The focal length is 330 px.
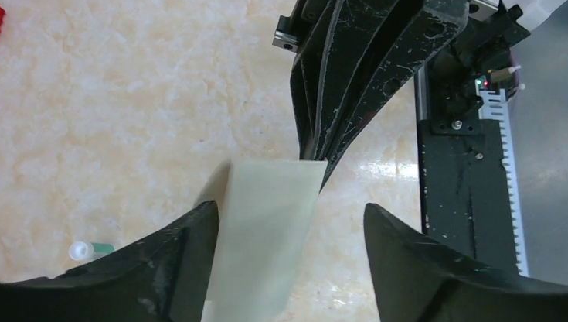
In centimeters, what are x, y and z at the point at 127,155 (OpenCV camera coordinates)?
(-21.5, -0.7, 46.1)

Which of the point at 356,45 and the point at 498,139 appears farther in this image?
the point at 498,139

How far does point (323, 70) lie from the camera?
0.529 ft

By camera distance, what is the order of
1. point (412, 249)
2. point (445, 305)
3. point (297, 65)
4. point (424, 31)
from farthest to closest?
point (297, 65)
point (424, 31)
point (412, 249)
point (445, 305)

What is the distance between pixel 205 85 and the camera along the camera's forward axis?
493 millimetres

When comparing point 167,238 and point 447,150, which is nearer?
point 167,238

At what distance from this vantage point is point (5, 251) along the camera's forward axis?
1.393ft

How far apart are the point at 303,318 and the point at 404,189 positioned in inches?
8.44

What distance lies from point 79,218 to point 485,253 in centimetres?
53.1

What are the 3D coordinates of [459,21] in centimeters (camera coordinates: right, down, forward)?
(7.2, -5.7, 13.6)

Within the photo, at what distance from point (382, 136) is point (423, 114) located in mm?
71

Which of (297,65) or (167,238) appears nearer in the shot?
(167,238)

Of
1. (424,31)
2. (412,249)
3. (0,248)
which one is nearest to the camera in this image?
(412,249)

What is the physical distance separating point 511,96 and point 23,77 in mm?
723

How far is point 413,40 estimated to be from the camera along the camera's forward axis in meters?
0.144

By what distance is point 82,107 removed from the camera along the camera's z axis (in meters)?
0.482

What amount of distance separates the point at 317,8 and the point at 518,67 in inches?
18.63

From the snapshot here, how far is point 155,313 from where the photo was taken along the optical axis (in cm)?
8.1

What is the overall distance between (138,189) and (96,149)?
86mm

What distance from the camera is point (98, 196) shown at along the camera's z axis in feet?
1.462

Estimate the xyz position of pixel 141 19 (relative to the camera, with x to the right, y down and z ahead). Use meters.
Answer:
(-0.221, -0.220, 0.524)

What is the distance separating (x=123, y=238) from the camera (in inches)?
16.93

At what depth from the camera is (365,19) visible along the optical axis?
5.52 inches
